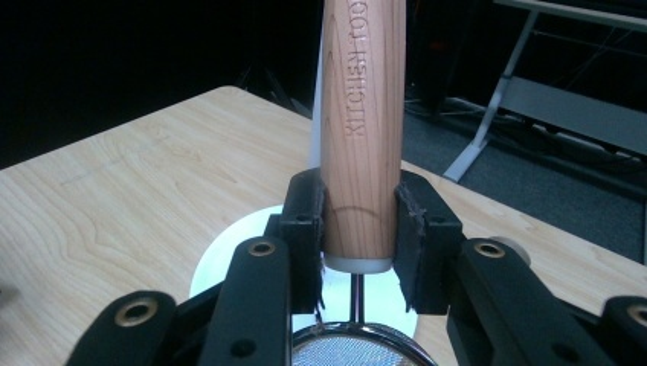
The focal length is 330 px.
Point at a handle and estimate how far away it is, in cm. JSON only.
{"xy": [365, 25], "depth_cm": 8.9}
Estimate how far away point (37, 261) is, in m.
0.318
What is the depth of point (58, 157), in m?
0.442
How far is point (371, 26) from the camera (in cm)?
8.9
